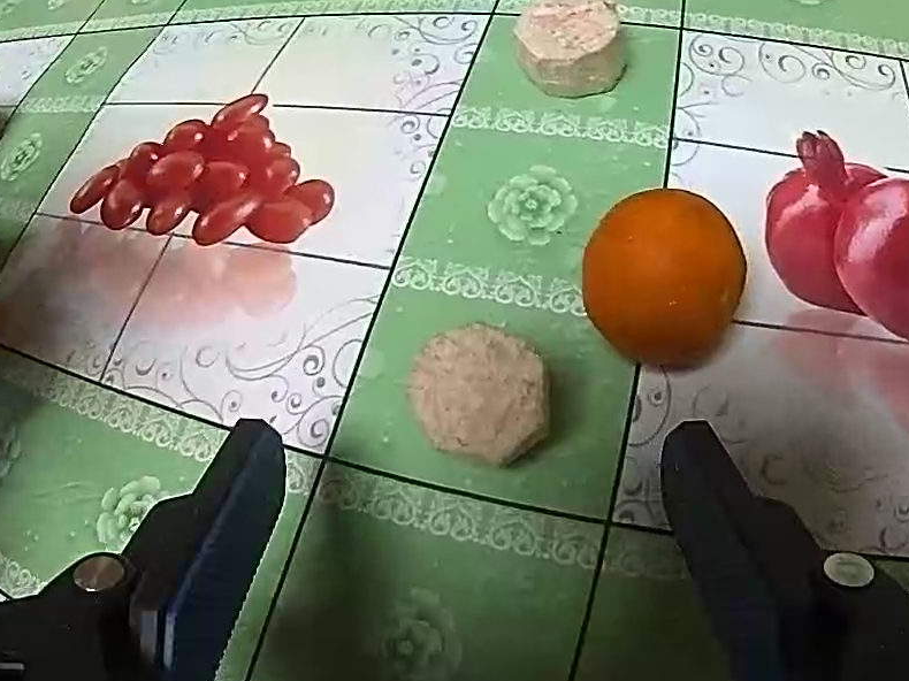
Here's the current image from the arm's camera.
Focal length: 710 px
open gripper how much for the orange at <661, 262>? -> around 3.0 centimetres
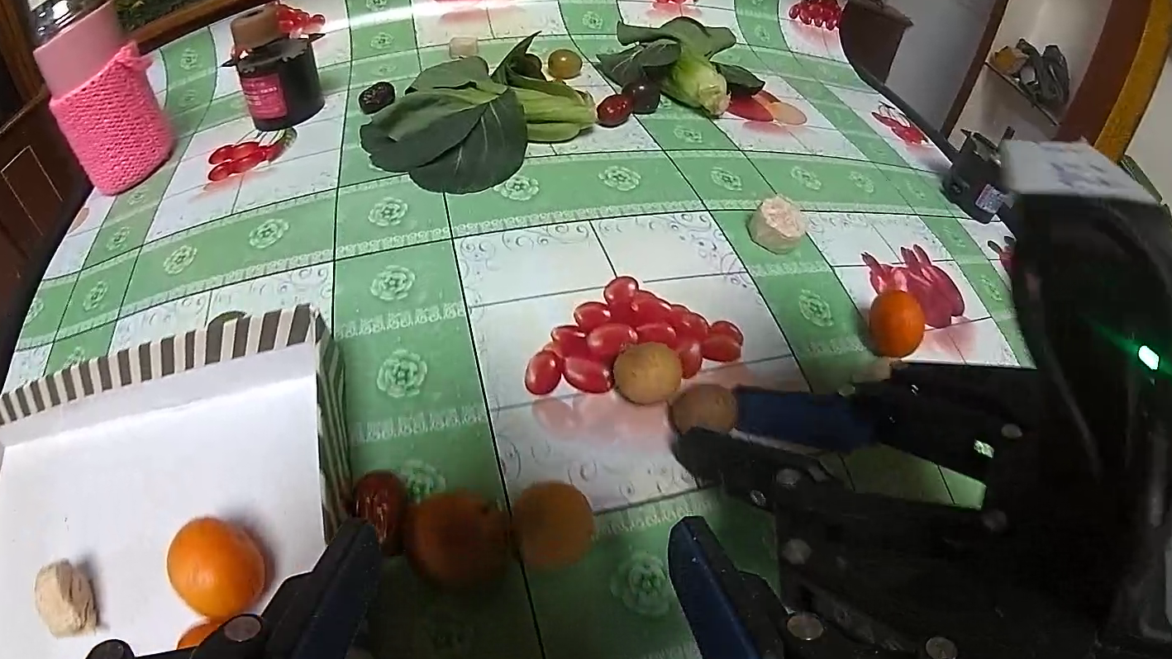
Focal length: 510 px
open gripper how much for the round brown fruit at <550, 515>? -> around 2.4 centimetres
